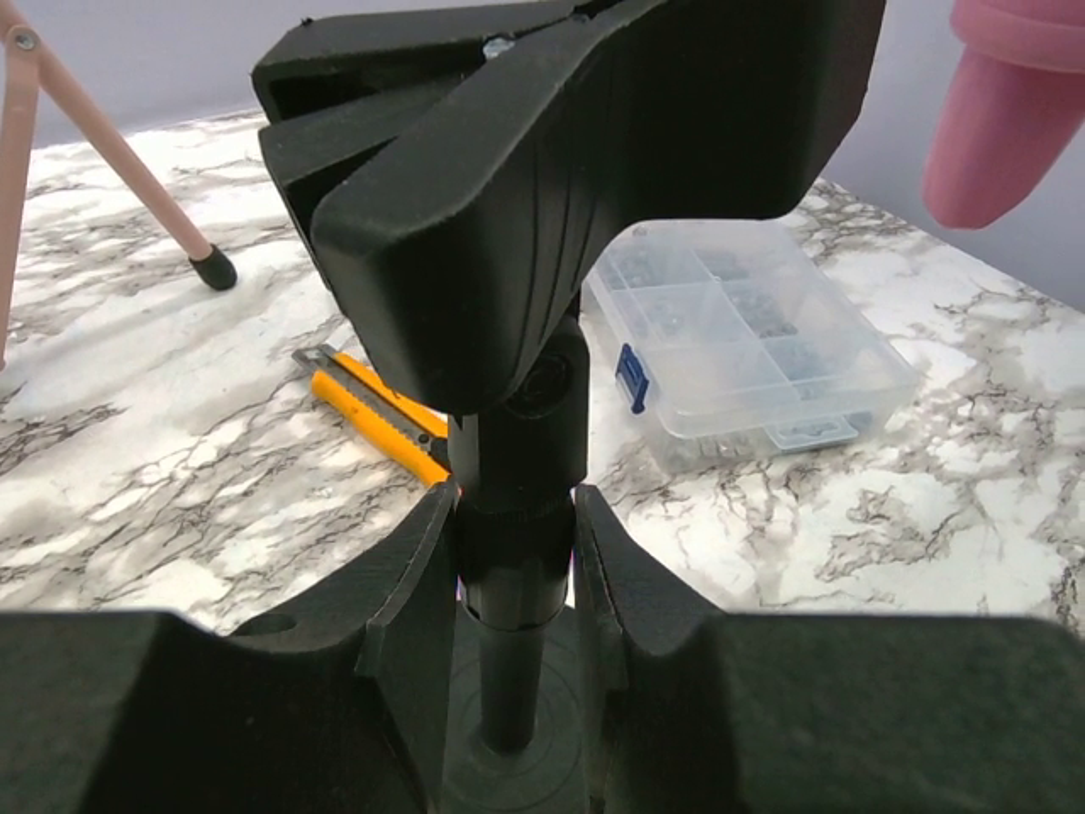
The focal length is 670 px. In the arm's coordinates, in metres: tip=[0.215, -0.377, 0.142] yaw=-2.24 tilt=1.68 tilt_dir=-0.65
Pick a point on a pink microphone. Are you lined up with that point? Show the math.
Pink microphone: at (1014, 102)
Spot straight below the gripper: (496, 726)
Error right in the picture ≈ 0.081 m
Error up in the picture ≈ 0.025 m
Picture right, in the arm's axes = (cos(yaw), sin(yaw)) = (cos(-2.24), sin(-2.24)) = (-0.620, -0.784)
Picture up, in the arm's axes = (-sin(yaw), cos(yaw)) = (0.784, -0.620)
Move = error right * picture right + error up * picture up = 0.081 * (-0.620, -0.784) + 0.025 * (0.784, -0.620) = (-0.031, -0.079) m
Goal = tip + move = (0.215, -0.377) + (-0.031, -0.079) = (0.184, -0.456) m
Length of the move = sqrt((-0.031)^2 + (-0.079)^2) = 0.085 m
Lined up (within 0.02 m)? 0.085 >= 0.02, so no
